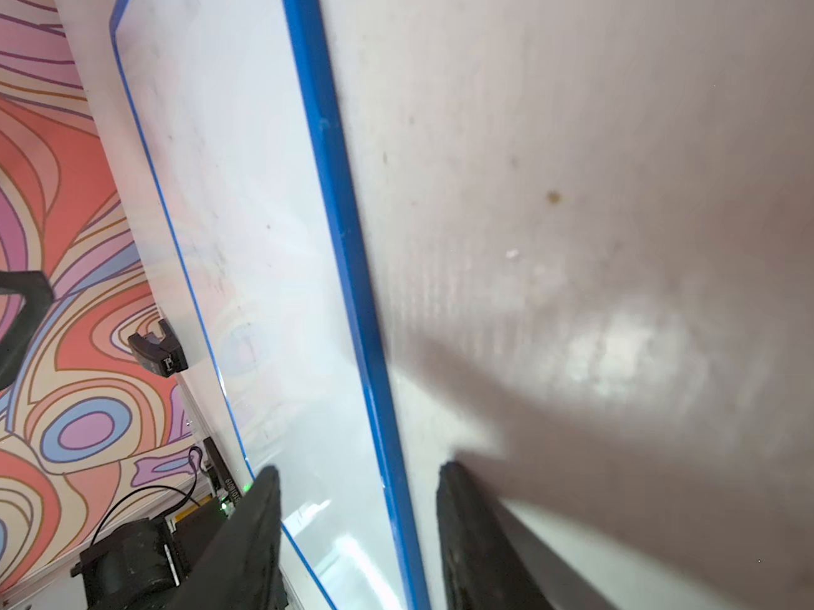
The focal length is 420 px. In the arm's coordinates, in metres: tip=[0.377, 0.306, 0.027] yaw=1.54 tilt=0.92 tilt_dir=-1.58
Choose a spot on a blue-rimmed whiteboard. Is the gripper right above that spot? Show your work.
Blue-rimmed whiteboard: pixel (217, 27)
Spot straight below the gripper: (433, 439)
Error right in the picture ≈ -0.080 m
Error up in the picture ≈ 0.087 m
Picture right, in the arm's axes = (cos(yaw), sin(yaw)) = (cos(1.54), sin(1.54)) = (0.031, 1.000)
Picture up, in the arm's axes = (-sin(yaw), cos(yaw)) = (-1.000, 0.031)
Move = error right × picture right + error up × picture up = -0.080 × (0.031, 1.000) + 0.087 × (-1.000, 0.031) = (-0.089, -0.077) m
Goal = tip + move = (0.377, 0.306) + (-0.089, -0.077) = (0.288, 0.229) m
Distance to move = √((-0.089)² + (-0.077)²) = 0.118 m
Lined up (within 0.02 m)? 0.118 ≥ 0.02, so no
